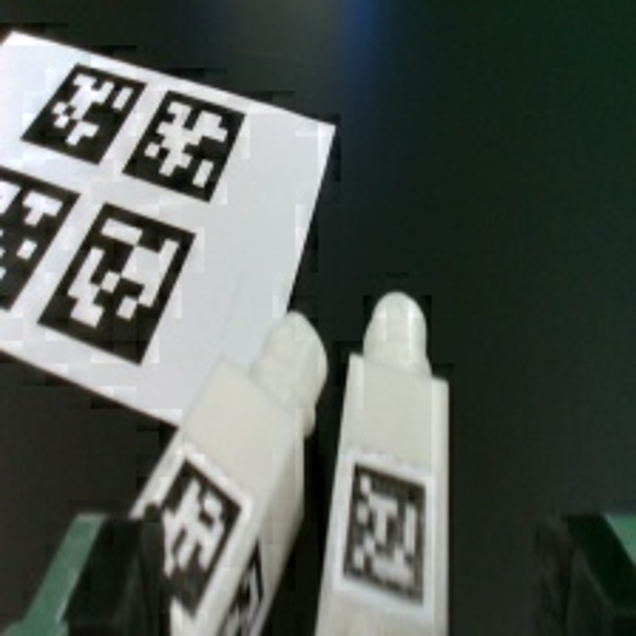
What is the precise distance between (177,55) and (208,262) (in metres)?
0.113

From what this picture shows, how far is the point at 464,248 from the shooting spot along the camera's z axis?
0.683 ft

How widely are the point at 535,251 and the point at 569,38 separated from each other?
0.142 m

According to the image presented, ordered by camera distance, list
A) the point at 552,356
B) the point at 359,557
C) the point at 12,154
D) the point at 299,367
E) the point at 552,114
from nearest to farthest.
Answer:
the point at 359,557 < the point at 299,367 < the point at 552,356 < the point at 12,154 < the point at 552,114

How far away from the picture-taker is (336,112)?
253mm

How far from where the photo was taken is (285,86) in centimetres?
26.3

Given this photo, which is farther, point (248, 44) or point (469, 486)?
point (248, 44)

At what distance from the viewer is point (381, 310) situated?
156 mm

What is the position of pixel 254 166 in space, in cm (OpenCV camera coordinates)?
(-3.5, -4.2, 23.0)

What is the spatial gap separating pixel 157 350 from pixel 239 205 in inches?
2.34

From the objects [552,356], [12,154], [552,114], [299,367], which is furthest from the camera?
[552,114]

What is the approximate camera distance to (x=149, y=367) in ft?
0.569

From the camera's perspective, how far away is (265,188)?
8.75 inches

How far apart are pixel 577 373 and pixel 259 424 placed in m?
0.130

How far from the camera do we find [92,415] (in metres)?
0.163

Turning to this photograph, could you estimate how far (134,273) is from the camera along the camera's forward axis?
19.5 cm

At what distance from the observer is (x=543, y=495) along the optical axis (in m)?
0.156

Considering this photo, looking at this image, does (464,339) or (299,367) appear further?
(464,339)

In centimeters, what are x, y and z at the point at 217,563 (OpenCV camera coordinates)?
(-2.6, 3.4, 10.9)

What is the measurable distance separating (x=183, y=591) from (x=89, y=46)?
0.238m

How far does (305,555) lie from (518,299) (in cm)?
11.4

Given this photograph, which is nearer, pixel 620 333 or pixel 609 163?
pixel 620 333

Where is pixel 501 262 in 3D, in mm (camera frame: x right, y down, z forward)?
(81, -13, 205)
